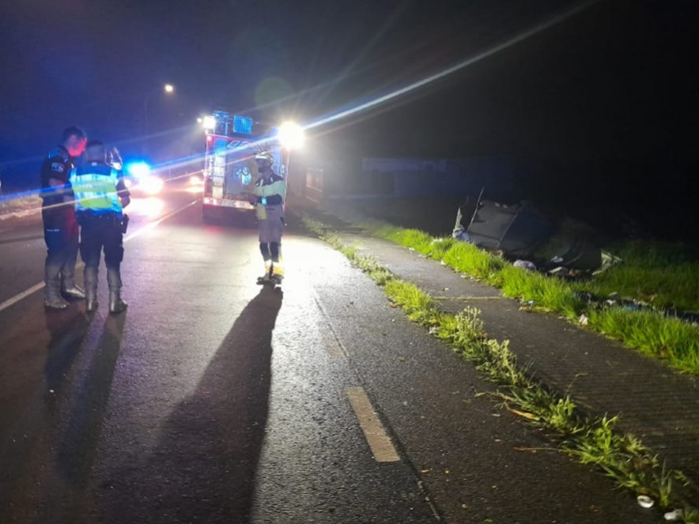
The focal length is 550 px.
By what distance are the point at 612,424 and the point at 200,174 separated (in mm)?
49799

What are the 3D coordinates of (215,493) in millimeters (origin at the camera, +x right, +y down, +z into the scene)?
(-746, 1289, 3076)

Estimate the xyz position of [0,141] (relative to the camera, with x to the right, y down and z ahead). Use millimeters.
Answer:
(-24262, -8356, 38368)

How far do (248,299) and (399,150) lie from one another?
113 feet

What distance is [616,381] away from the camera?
489 centimetres

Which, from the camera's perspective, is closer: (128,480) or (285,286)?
(128,480)

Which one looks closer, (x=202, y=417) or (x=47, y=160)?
(x=202, y=417)

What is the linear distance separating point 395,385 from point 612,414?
1.71 m

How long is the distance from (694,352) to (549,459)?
249cm

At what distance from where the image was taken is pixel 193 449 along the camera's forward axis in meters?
3.57

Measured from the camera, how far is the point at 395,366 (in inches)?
209

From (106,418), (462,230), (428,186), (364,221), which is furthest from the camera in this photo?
(428,186)

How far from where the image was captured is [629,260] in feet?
35.4

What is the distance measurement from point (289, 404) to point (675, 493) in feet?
8.58

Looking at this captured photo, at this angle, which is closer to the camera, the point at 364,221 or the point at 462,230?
the point at 462,230

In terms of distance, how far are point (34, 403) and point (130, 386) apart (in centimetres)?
69

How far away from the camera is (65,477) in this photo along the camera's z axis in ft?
10.4

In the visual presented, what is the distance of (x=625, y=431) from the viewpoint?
390 centimetres

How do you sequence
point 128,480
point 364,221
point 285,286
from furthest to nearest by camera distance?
point 364,221
point 285,286
point 128,480

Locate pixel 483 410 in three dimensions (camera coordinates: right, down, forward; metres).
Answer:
(1.05, 1.17, 4.34)

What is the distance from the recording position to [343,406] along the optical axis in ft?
14.2

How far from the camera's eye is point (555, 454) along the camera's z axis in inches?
144

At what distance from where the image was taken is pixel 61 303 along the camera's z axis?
6.94 meters
